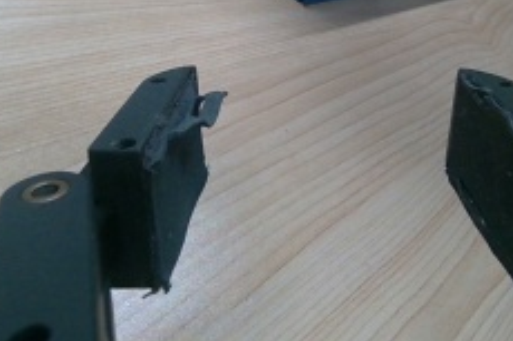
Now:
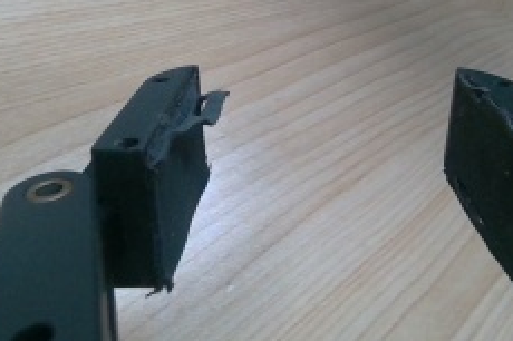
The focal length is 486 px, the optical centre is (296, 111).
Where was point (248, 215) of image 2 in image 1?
[263, 236]
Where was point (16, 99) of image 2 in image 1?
[58, 133]
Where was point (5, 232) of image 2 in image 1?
on the gripper
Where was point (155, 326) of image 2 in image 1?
[185, 335]
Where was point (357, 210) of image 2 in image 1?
[360, 232]
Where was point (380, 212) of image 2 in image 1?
[381, 234]
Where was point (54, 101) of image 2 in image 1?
[91, 135]
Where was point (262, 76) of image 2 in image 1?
[272, 110]
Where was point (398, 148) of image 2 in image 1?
[396, 174]
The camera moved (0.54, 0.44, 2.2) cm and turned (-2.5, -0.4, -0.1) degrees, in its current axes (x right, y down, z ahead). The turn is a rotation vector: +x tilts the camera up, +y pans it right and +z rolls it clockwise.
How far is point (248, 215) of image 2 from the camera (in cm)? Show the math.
Same point in image 1: (263, 236)
Lens distortion: small
Without the rotation = (263, 236) rotated by (2.5, 0.4, 0.1) degrees = (267, 214)
Disparity in x = 267 - 248 = 19 px
Pixels from centre = 267 - 296 = -29 px
Depth = (focal length × move right - pixels from centre × move ahead) / disparity = (486 × 0.54 - (-29) × 2.2) / 19 = (262.44 - (-63.8)) / 19 = 326.24 / 19 = 17.2 cm
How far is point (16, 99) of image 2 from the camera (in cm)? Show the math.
Same point in image 1: (58, 133)
Lens distortion: small
Without the rotation = (58, 133) rotated by (2.5, 0.4, 0.1) degrees = (62, 111)
Disparity in x = 62 - 16 = 46 px
Pixels from centre = 62 - 296 = -234 px
Depth = (focal length × move right - pixels from centre × move ahead) / disparity = (486 × 0.54 - (-234) × 2.2) / 46 = (262.44 - (-514.8)) / 46 = 777.24 / 46 = 16.9 cm
